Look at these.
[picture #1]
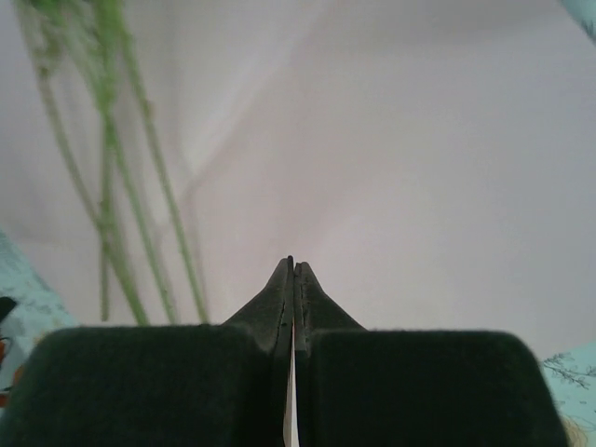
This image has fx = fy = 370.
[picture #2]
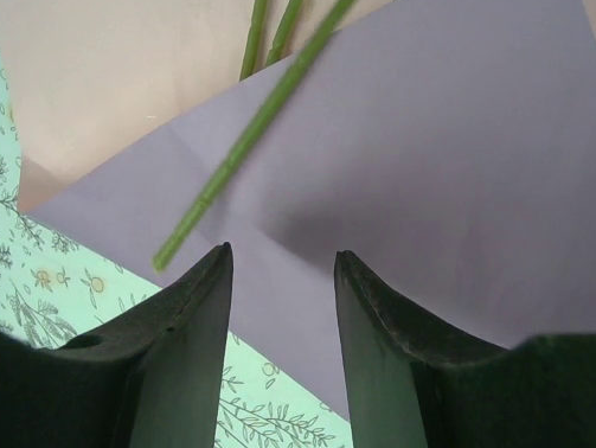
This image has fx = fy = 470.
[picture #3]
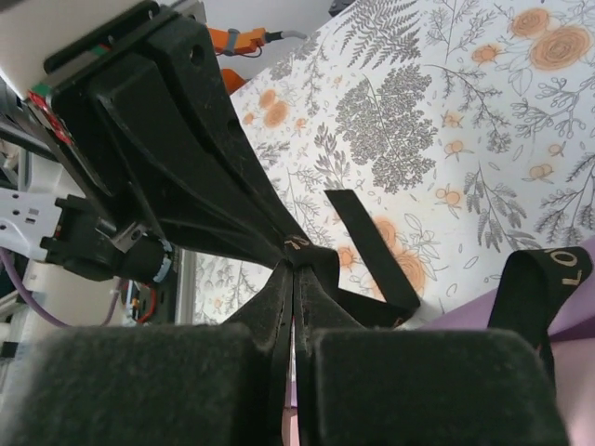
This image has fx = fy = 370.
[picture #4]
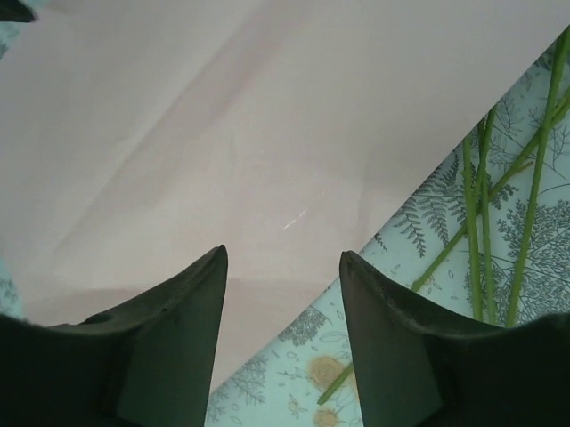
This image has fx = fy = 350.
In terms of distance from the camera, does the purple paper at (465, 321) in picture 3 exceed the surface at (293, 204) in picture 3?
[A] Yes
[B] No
[B] No
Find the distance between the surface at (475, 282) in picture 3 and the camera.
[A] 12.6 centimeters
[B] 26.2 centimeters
[B] 26.2 centimeters
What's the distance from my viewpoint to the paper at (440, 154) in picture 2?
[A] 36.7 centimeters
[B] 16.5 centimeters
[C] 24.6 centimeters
[B] 16.5 centimeters
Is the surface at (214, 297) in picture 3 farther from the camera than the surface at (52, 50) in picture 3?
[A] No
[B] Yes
[B] Yes
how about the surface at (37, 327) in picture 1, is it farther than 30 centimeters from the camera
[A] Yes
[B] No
[A] Yes
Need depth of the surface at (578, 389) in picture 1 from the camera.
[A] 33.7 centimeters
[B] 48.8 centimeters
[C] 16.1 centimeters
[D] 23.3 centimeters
[D] 23.3 centimeters
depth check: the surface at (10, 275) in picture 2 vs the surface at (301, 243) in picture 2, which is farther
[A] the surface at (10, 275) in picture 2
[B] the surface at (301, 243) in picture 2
[A] the surface at (10, 275) in picture 2
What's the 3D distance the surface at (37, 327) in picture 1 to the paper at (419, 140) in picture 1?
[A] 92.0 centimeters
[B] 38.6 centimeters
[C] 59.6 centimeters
[C] 59.6 centimeters
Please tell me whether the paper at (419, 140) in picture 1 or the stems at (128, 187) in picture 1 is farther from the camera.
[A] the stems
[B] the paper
[A] the stems
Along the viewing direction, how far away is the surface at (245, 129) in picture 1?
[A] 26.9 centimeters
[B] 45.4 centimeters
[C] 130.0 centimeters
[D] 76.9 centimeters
[A] 26.9 centimeters
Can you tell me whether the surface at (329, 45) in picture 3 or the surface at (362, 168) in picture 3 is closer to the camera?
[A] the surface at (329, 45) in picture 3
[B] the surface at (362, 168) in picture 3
[B] the surface at (362, 168) in picture 3
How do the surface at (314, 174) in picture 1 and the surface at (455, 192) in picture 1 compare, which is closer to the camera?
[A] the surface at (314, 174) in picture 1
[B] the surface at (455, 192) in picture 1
[B] the surface at (455, 192) in picture 1
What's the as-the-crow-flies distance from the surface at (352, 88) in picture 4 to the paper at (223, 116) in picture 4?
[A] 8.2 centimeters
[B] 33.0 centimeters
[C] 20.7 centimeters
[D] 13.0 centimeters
[D] 13.0 centimeters
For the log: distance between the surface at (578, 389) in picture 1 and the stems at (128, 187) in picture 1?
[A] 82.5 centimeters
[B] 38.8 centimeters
[B] 38.8 centimeters
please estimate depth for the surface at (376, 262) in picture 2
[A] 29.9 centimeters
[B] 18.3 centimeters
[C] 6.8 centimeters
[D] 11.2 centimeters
[B] 18.3 centimeters
